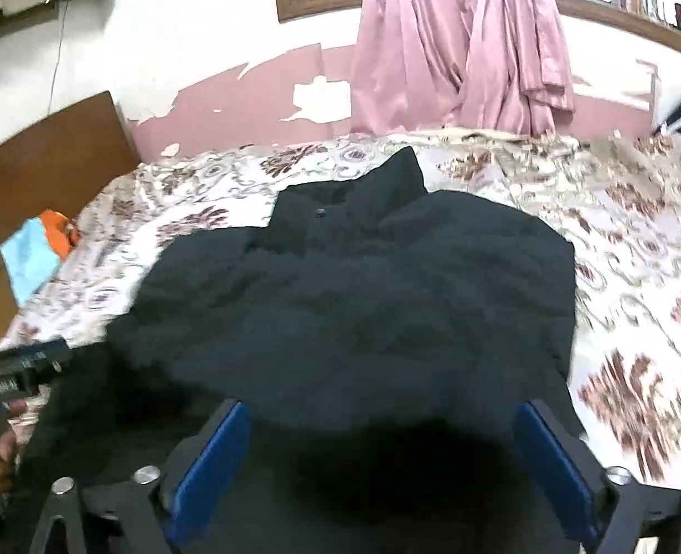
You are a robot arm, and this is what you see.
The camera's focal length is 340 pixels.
Operator: Judge whether the spot at (581,224) lies more than 1000 mm away from the camera. Format: JSON
Robot: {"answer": false}
Operator: Does the spot at (560,189) appear closer to the camera than the spot at (166,198) in this picture? Format: JSON
Robot: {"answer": true}
Operator: How far is the spot at (196,106) from where the picture was taken, in mm? Format: JSON
Robot: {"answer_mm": 1209}
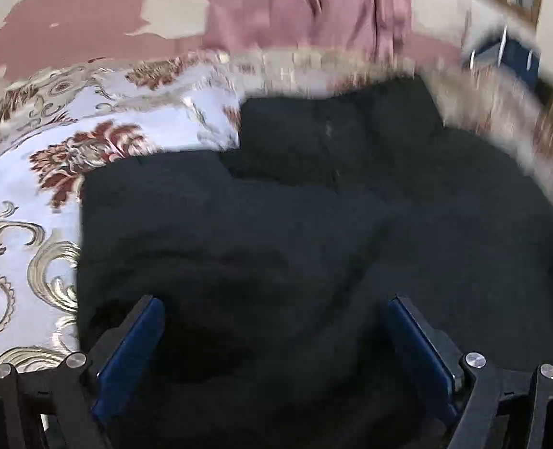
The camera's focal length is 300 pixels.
Operator: Judge whether the spot at (20,202) lies more than 320 mm away from the camera. Format: JSON
Robot: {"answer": false}
Operator: Does the spot at (494,75) appear closer to the camera than the spot at (211,103) in this picture? Format: JSON
Robot: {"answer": false}
Operator: How far is the spot at (290,76) from where the picture was taken, in mm? Format: JSON
Robot: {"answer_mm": 579}
